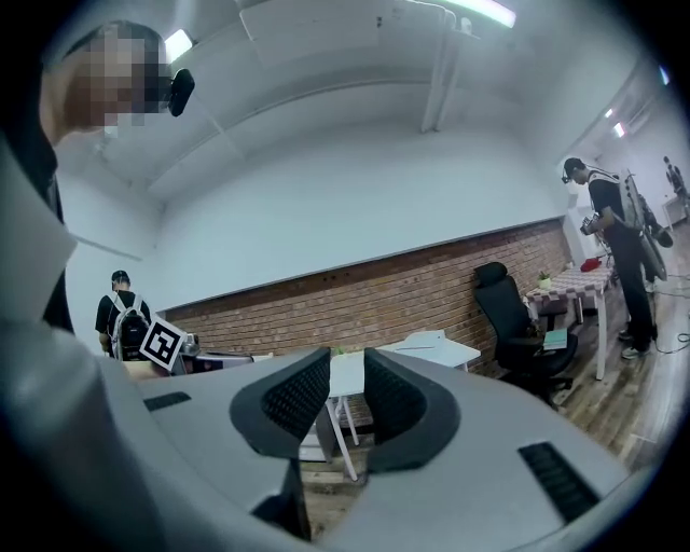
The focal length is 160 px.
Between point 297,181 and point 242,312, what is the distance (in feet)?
4.35

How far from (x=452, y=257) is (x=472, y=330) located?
64.4 centimetres

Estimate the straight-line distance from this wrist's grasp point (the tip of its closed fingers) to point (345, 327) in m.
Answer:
1.19

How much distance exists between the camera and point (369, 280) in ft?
4.23

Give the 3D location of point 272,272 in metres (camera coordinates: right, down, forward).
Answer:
(-0.590, 0.011, 1.238)

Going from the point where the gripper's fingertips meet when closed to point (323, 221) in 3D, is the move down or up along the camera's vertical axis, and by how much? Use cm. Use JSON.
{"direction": "up", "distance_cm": 45.2}

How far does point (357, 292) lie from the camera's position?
50.35 inches

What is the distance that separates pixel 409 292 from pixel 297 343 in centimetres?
99.3

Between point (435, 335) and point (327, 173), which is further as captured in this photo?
point (327, 173)

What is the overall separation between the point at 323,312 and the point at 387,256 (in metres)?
0.66

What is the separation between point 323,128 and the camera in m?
1.53

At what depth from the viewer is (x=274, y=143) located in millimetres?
1552

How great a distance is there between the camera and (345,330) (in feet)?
4.01

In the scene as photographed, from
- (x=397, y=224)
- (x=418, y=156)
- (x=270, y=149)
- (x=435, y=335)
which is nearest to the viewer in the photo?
(x=435, y=335)

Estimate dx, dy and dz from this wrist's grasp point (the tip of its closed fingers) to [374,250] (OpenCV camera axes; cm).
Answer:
(21.9, -20.3, 108.5)

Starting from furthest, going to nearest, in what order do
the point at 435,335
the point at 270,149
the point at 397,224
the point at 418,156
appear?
the point at 270,149 → the point at 418,156 → the point at 397,224 → the point at 435,335

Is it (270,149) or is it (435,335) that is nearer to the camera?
(435,335)

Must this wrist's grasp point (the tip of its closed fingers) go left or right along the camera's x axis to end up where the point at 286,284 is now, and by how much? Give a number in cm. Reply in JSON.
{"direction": "left", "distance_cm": 50.9}

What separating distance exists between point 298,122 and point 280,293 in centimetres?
184.6

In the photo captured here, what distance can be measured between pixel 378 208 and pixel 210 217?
1.77 m

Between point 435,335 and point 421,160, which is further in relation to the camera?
point 421,160

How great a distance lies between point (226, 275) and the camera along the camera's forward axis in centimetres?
128.5

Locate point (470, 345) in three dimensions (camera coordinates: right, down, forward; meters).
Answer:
(1.027, 0.617, 1.082)

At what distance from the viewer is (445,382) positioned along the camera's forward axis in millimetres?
61

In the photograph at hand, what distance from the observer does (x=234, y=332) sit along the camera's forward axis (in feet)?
4.29

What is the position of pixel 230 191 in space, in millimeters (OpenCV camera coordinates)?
(-1286, -884, 1481)

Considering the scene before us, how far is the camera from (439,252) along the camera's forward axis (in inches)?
50.10
